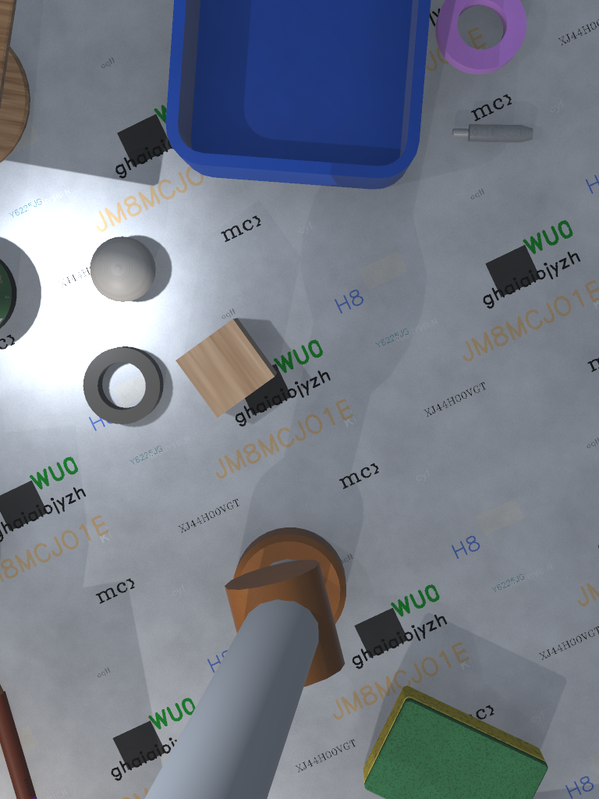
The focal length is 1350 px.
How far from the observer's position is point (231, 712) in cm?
57.3

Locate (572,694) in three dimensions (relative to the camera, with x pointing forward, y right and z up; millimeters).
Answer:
(923, 187, -202)

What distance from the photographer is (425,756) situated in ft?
2.929

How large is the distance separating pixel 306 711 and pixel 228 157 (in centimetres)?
38.1

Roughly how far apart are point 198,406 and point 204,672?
183 mm

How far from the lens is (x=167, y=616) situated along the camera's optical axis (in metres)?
0.925

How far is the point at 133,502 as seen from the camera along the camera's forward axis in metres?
0.919

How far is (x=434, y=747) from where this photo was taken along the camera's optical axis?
89.2cm

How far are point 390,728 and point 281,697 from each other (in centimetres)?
29.7

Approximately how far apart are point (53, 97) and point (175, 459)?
0.255m

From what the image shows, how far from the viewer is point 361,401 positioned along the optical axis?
0.911 metres

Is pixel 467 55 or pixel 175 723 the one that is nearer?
pixel 467 55

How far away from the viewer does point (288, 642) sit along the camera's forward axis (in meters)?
0.697

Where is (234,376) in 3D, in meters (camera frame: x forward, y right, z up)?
(0.866, -0.042, 0.015)

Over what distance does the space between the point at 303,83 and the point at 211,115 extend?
0.212ft

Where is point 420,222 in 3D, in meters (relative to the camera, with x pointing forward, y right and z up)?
(0.902, 0.081, 0.118)

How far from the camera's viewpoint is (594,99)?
0.893 meters

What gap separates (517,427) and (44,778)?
40.6 cm

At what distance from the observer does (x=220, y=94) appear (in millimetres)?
895
